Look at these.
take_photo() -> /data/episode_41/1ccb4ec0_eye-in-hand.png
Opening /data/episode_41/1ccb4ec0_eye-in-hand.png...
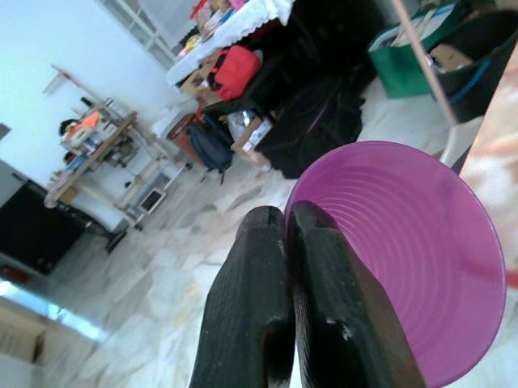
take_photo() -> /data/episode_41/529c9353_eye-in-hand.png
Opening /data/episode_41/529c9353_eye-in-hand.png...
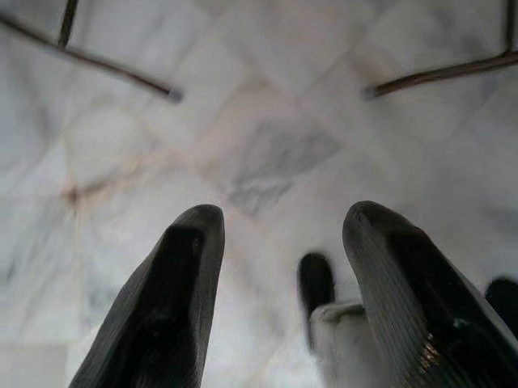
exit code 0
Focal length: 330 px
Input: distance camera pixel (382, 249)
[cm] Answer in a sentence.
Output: From the lens, pixel (382, 249) is about 7.5cm away.
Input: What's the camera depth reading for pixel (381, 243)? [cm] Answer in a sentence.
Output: From the lens, pixel (381, 243) is about 7.6cm away.
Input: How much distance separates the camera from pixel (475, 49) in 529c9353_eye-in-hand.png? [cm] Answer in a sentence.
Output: The distance from the camera to pixel (475, 49) in 529c9353_eye-in-hand.png comes out to 80.6cm.
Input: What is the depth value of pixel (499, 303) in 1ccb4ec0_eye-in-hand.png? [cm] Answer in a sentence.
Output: The distance from the camera to pixel (499, 303) in 1ccb4ec0_eye-in-hand.png comes out to 9.7cm.
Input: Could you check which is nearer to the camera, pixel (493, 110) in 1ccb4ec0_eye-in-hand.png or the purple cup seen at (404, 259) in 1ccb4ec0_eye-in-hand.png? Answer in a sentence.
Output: Depth-wise, of pixel (493, 110) in 1ccb4ec0_eye-in-hand.png and the purple cup seen at (404, 259) in 1ccb4ec0_eye-in-hand.png, the nearer is the purple cup seen at (404, 259) in 1ccb4ec0_eye-in-hand.png.
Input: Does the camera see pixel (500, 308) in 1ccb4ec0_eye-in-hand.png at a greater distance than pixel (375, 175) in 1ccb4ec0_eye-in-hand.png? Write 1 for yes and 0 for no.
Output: 0
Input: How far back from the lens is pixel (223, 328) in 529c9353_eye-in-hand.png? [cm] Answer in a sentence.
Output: The range from the camera to pixel (223, 328) in 529c9353_eye-in-hand.png is 67.6cm.
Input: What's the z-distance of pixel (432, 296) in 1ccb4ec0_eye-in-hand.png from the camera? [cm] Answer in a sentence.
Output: Pixel (432, 296) in 1ccb4ec0_eye-in-hand.png is at a depth of 11.5cm.
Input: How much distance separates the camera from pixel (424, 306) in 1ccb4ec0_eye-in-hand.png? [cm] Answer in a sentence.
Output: Pixel (424, 306) in 1ccb4ec0_eye-in-hand.png sits 11.4cm from the camera.
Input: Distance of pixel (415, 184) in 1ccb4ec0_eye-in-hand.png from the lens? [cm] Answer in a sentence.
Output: The estimated depth of pixel (415, 184) in 1ccb4ec0_eye-in-hand.png from the camera is 12.1cm.
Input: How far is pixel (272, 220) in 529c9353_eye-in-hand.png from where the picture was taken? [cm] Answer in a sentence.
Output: The picture puts pixel (272, 220) in 529c9353_eye-in-hand.png at a depth of 69.7cm.
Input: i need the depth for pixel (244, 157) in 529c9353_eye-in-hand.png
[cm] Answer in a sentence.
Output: Pixel (244, 157) in 529c9353_eye-in-hand.png is at a depth of 73.0cm.
